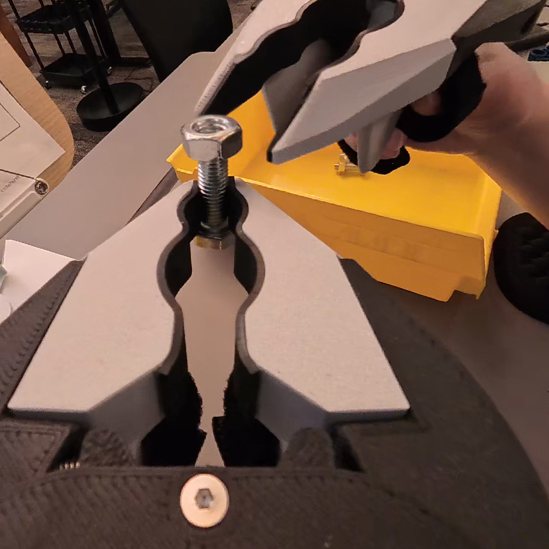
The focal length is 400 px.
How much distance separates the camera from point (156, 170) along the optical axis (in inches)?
21.33

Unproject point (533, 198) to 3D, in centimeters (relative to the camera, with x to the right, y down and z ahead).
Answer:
(17.0, -5.6, 29.6)

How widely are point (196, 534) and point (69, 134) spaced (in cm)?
38.9

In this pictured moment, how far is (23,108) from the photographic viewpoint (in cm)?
30.9

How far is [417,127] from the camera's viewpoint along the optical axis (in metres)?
0.169

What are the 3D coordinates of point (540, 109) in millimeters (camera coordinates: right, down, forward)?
(150, -98, 245)

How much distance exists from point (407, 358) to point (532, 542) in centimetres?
2.7

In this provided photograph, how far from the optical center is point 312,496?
56mm

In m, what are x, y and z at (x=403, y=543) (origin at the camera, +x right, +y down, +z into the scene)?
(0.014, 0.030, 0.054)

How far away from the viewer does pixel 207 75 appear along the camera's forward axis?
71.0 centimetres

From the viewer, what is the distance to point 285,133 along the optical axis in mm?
111

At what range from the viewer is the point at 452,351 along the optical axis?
36.9 centimetres

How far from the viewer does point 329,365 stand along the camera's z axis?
0.076 meters

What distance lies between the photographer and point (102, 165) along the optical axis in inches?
22.00
